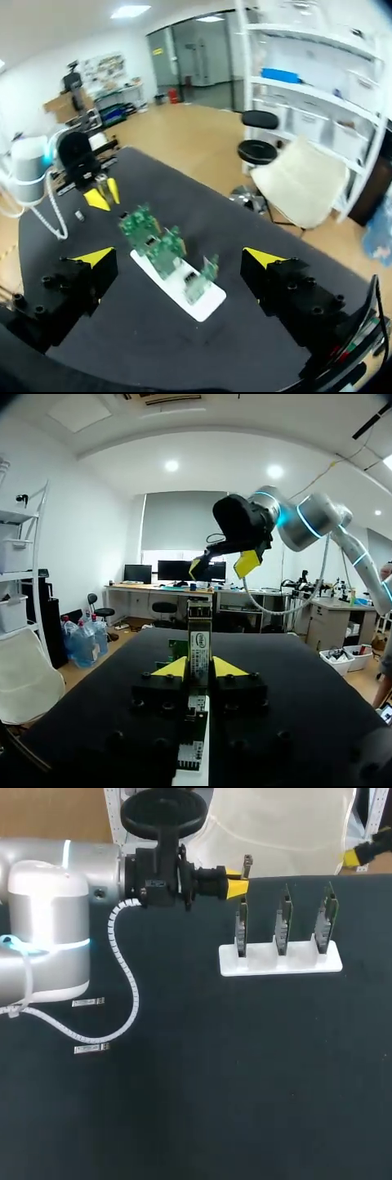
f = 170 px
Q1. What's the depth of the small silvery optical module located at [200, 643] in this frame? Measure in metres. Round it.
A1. 0.1 meters

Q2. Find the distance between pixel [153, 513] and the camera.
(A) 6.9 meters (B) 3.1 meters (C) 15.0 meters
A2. B

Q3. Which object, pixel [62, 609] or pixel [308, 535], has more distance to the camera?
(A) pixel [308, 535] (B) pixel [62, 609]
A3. B

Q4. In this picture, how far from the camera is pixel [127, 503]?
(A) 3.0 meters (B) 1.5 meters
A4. A

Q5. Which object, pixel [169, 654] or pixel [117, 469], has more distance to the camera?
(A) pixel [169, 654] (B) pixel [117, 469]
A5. B

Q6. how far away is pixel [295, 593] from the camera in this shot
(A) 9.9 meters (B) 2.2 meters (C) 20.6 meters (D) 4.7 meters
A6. B

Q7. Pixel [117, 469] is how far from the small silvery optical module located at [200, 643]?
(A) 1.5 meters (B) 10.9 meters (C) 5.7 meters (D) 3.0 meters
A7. D

